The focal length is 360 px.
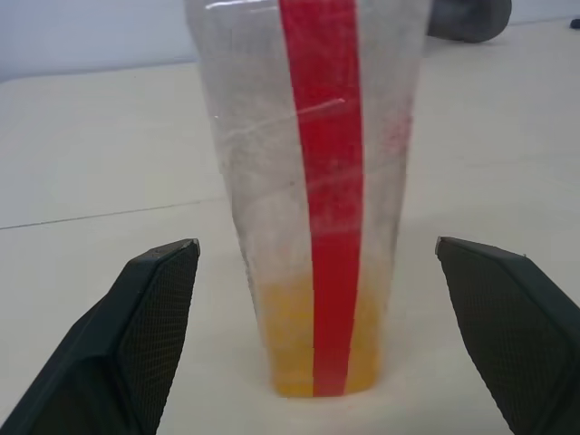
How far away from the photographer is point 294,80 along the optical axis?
0.073m

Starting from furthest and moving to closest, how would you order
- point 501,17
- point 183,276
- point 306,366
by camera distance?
point 501,17
point 306,366
point 183,276

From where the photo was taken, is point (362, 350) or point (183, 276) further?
point (362, 350)

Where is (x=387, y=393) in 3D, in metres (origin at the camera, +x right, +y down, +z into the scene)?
(0.036, 0.065, 0.132)

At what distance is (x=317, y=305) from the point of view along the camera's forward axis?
0.362 ft

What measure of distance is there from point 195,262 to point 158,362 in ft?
0.102

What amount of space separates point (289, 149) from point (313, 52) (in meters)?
0.020

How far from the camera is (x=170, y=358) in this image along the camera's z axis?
0.077 m

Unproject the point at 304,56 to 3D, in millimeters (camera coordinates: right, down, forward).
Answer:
(3, -32, 71)

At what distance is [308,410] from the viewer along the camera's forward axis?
0.132 metres

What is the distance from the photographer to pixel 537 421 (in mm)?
63

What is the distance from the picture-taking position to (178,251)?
8.7 centimetres

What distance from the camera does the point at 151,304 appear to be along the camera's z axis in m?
0.069

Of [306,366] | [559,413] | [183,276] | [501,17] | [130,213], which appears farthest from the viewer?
[501,17]

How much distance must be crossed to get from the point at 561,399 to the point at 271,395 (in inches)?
3.87

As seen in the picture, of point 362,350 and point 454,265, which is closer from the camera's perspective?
point 454,265

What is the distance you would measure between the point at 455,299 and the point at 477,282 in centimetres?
1.2

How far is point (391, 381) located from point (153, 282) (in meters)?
0.104

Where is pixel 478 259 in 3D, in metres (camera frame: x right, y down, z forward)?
(0.044, 0.009, 0.083)

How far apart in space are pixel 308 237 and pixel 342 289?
2.2cm

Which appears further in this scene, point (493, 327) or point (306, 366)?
point (306, 366)

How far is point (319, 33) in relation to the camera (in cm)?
6.8

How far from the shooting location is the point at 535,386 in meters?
0.063
